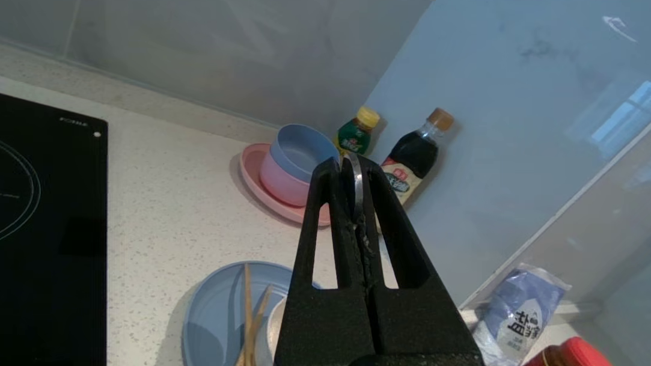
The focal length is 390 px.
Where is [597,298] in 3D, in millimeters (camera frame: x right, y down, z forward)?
(640, 273, 925)

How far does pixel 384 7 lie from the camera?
667mm

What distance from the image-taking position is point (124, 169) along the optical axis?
50.3 centimetres

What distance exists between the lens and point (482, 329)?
0.57m

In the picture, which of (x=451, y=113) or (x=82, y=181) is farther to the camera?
(x=451, y=113)

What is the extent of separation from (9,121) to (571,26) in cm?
70.2

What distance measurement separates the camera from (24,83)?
21.05 inches

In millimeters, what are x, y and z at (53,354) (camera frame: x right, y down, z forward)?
(-204, 129, 287)

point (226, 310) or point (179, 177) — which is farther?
point (179, 177)

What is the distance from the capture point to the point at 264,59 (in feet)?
2.15

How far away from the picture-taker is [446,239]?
614 millimetres

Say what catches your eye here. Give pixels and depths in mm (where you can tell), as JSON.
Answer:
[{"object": "countertop", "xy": [176, 203], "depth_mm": 502}, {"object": "silver spoon", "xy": [357, 187]}, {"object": "pink plate", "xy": [259, 190], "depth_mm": 587}]

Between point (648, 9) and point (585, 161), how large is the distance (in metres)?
0.18

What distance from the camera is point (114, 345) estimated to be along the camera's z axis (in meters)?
0.32

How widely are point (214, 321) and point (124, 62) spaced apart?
426 mm

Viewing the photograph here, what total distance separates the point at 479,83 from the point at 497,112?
58 mm

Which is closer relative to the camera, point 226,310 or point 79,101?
point 226,310

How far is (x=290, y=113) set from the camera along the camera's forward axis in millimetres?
759
